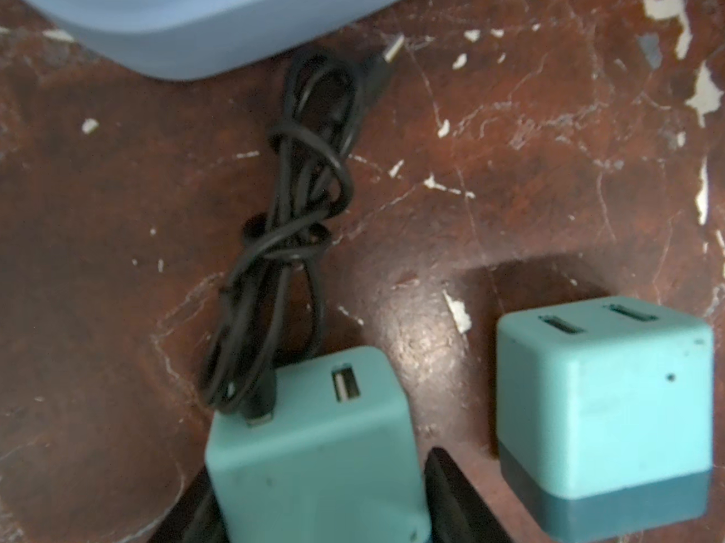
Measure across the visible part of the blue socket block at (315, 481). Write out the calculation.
True size: about 3.9 cm
Edges: (218, 501), (418, 462)
Size in pixels = sqrt((418 - 218)^2 + (501 - 462)^2) = 204 px
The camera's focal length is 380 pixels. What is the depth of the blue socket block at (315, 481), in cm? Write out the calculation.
Distance from the camera = focal length * true size / size in pixels = 380 * 3.9 / 204 = 7.3 cm
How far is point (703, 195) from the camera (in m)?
0.102
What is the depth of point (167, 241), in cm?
8.8
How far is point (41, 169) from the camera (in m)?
0.082
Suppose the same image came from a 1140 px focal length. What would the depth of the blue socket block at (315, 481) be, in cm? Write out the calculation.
Distance from the camera = focal length * true size / size in pixels = 1140 * 3.9 / 204 = 21.8 cm
